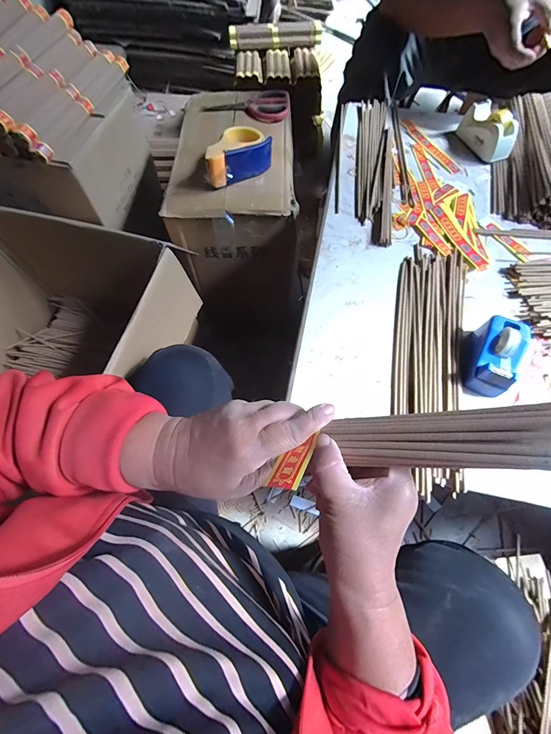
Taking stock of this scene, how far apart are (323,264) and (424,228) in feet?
0.646

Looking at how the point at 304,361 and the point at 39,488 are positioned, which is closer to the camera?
the point at 39,488

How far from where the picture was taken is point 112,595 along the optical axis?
0.180 m

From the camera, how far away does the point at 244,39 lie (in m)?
1.072

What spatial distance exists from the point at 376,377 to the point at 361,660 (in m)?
0.316

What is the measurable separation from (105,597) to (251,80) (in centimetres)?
136.5

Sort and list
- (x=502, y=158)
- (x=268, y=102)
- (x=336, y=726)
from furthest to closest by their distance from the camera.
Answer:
(x=268, y=102), (x=502, y=158), (x=336, y=726)

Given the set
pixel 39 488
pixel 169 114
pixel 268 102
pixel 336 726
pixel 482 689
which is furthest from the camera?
pixel 169 114

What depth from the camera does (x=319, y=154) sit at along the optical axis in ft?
4.235

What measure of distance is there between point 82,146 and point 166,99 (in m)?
1.050

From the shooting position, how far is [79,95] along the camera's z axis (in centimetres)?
67.2

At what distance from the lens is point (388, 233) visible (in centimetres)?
56.2

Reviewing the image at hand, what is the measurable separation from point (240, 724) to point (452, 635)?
0.293m

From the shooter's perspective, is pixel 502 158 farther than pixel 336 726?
Yes

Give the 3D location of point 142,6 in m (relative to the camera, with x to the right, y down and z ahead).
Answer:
(-0.491, -1.333, 1.199)

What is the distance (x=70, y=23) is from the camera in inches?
26.68

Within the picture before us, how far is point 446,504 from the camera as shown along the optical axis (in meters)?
0.800

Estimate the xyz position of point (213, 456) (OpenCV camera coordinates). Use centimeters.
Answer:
(-4.2, 6.1, 22.3)

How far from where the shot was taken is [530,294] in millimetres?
507

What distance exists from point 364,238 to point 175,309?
36.1 cm

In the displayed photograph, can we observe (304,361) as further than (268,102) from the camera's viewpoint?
No

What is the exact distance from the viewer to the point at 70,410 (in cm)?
24.3

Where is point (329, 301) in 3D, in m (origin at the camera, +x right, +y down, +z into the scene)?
(0.084, -0.102, 0.508)
